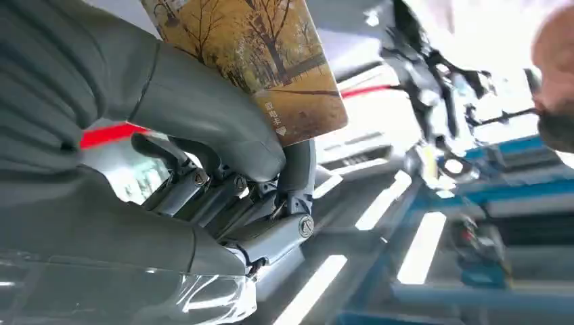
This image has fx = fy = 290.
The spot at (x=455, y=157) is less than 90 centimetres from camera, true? No
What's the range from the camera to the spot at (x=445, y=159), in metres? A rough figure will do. 1.99
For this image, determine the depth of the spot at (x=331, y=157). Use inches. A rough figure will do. 284
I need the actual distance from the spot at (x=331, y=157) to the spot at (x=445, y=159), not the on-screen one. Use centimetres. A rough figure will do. 522
